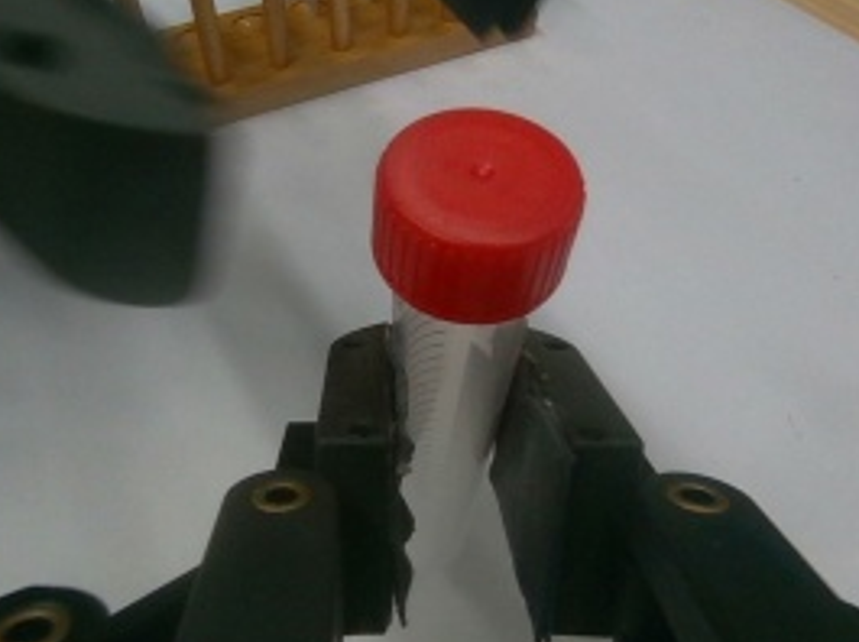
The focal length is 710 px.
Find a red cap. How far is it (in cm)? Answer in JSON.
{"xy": [478, 183], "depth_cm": 5.5}
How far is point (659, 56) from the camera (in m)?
0.353
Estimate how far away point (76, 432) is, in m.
0.231
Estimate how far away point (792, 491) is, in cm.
21.5
